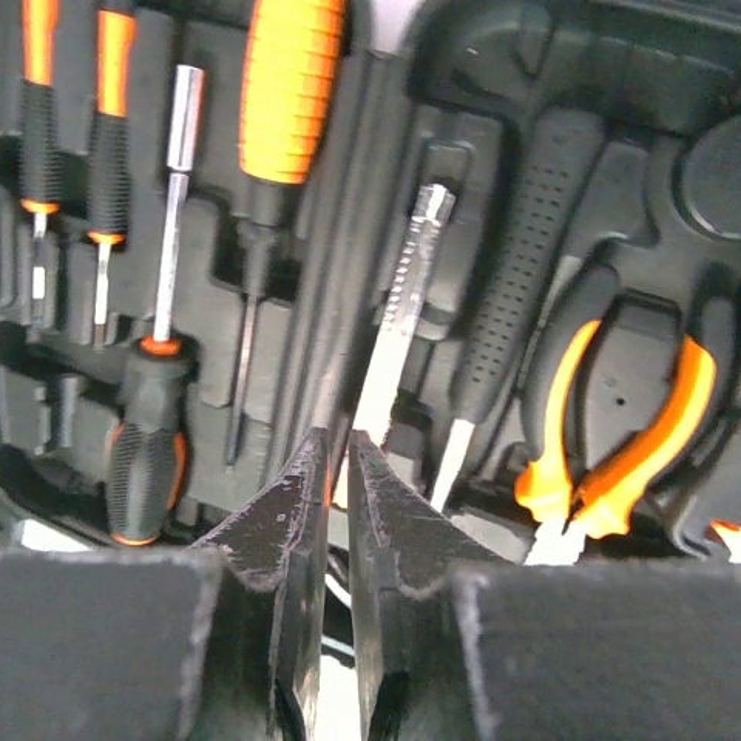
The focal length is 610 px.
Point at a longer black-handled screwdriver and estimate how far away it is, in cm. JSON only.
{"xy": [39, 68], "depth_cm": 21.0}
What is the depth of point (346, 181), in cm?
19.1
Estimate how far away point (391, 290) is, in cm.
20.4
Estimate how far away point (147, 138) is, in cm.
20.9
